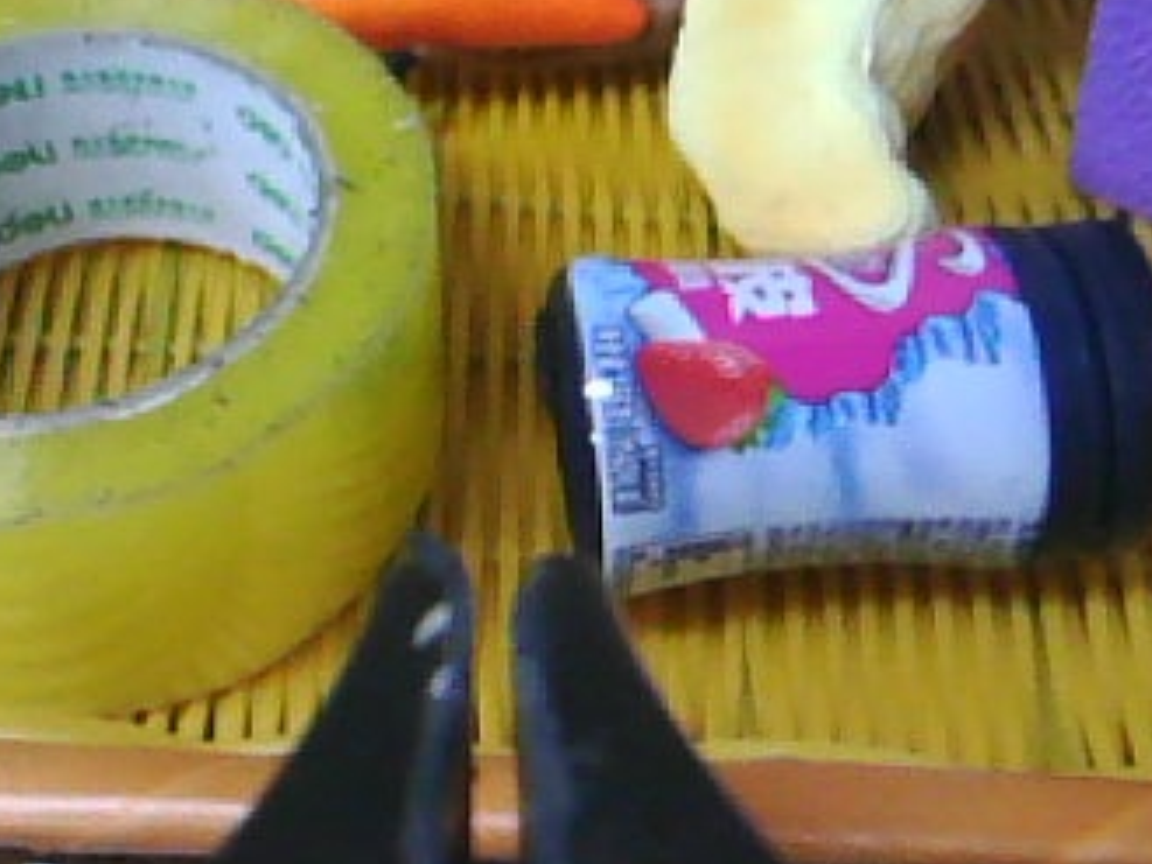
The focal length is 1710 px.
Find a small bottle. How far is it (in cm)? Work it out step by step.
Pixel: (957, 393)
Opposite edges: (852, 260), (874, 557)
Apparent span = sqrt((874 - 852)^2 + (557 - 260)^2) = 298 px
Physical span: about 4.0 cm
Distance from the camera = focal length * physical span / apparent span = 1710 * 4.0 / 298 = 23.0 cm
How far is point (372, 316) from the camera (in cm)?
23.0
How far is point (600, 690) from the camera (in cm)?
9.3
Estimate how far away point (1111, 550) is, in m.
0.23
